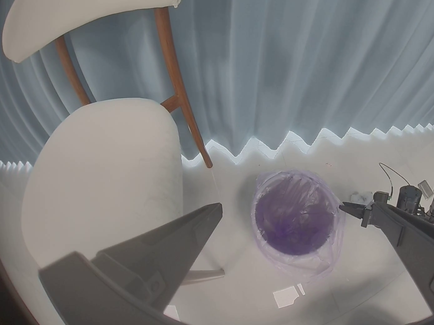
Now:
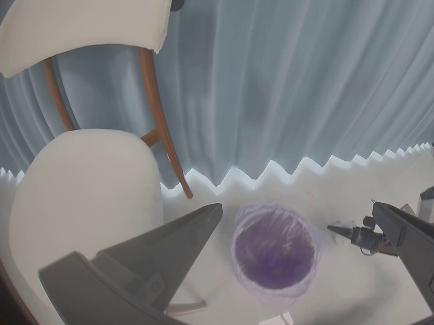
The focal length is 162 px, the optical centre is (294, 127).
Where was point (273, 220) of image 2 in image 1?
[291, 186]
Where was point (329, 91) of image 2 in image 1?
[351, 56]
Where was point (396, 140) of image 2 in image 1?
[416, 116]
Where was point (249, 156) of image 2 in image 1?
[268, 125]
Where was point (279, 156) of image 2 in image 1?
[298, 126]
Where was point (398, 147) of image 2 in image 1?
[417, 122]
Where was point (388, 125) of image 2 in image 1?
[410, 98]
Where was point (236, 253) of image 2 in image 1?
[256, 218]
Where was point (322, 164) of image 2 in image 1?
[341, 136]
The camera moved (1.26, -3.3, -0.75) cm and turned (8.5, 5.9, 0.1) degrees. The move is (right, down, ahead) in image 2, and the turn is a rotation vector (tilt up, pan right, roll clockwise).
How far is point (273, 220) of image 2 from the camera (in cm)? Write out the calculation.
Match in image 1: (291, 186)
Lens distortion: too large to triangulate
Estimated depth ≈ 42.6 cm
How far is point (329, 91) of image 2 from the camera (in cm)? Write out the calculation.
Match in image 1: (351, 56)
Lens distortion: too large to triangulate
Estimated depth ≈ 53.1 cm
